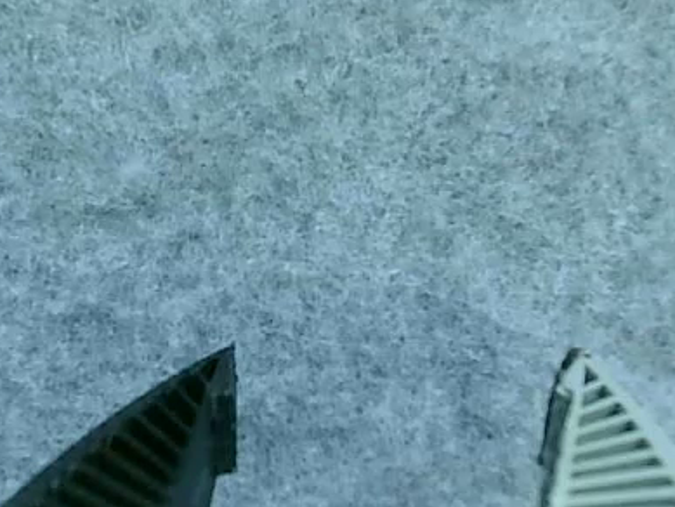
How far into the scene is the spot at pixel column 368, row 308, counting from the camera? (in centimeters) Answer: Around 13.5 cm.
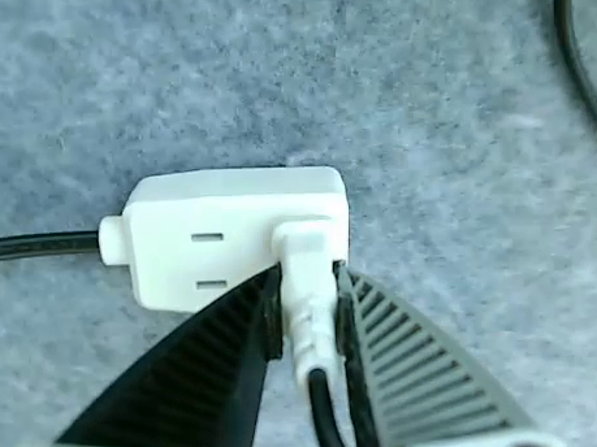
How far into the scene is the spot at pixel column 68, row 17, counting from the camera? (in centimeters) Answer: Around 12.6 cm.
